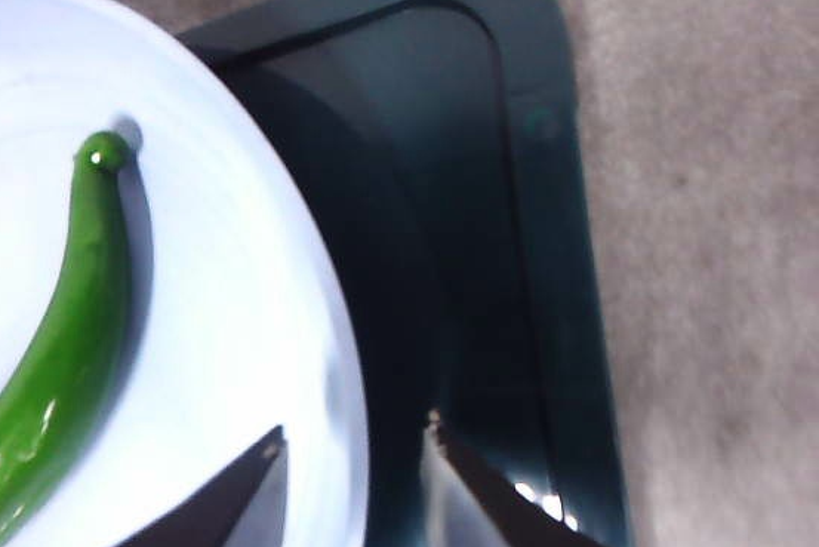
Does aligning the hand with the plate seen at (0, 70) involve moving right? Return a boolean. false
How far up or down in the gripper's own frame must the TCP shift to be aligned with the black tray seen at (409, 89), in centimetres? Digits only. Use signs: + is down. -6.5
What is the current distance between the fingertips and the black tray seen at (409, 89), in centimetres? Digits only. 7.7
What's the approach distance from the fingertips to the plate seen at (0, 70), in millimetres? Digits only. 78
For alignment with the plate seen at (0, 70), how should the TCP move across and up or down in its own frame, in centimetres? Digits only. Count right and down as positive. [-9.1, -6.8]
